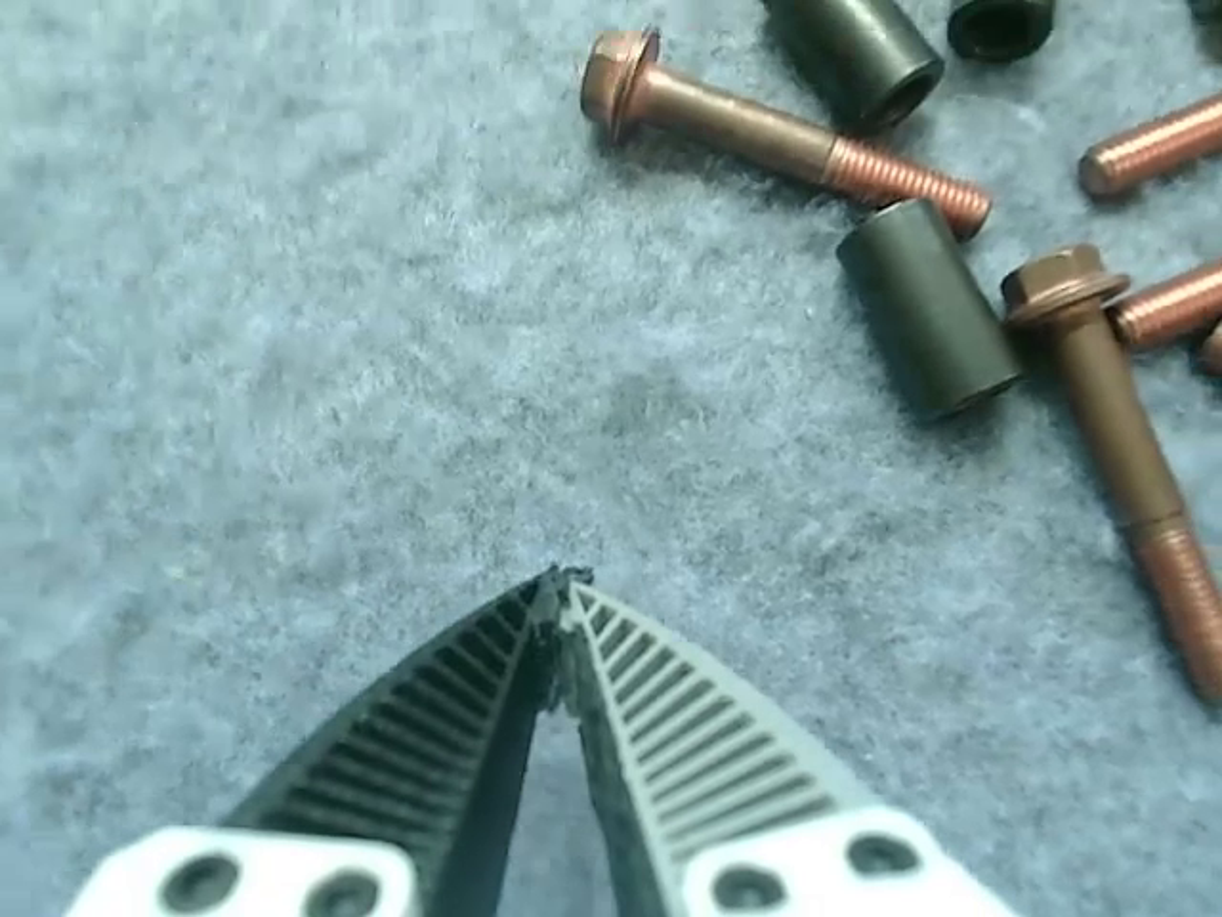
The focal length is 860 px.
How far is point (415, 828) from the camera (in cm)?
8.1
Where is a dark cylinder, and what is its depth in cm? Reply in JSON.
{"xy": [936, 325], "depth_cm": 13.8}
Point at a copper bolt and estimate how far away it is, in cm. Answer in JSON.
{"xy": [1186, 134], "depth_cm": 14.5}
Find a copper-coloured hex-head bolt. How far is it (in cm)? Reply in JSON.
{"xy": [631, 90], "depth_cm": 14.9}
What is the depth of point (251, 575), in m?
0.151
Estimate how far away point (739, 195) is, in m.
0.156
